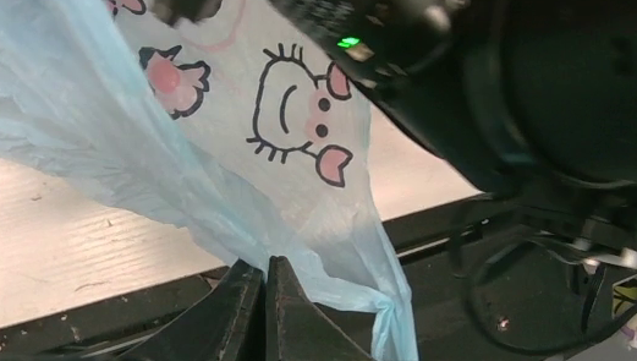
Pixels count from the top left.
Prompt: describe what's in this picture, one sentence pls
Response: A close-up of a thin pale blue and white plastic bag with pink cartoon sea creatures on it, next to dark gripper parts and a light wood-look surface.

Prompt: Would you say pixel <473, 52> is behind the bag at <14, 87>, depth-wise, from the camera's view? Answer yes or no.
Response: No.

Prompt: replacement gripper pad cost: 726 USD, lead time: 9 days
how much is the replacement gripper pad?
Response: 726 USD

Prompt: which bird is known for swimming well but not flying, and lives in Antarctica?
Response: The penguin

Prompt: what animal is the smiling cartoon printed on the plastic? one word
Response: Crab

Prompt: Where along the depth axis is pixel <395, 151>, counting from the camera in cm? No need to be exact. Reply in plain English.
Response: I'd say 36 centimeters.

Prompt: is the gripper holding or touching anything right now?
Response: Yes, it looks to be touching a thin pale blue plastic bag at the tips of its dark fingers.

